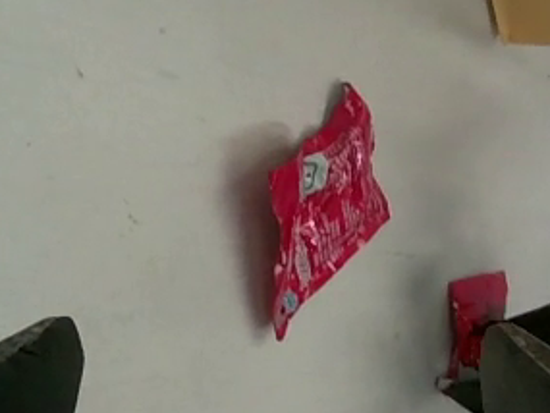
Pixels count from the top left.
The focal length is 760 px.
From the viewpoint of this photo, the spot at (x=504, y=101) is 498 mm away.
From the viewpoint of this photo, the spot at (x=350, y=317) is 402 mm away.
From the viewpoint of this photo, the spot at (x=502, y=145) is 508 mm away.
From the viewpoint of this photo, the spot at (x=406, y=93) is 403 mm away.
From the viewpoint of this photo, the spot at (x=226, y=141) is 307 mm away.
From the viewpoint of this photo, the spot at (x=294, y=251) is 336 mm away.
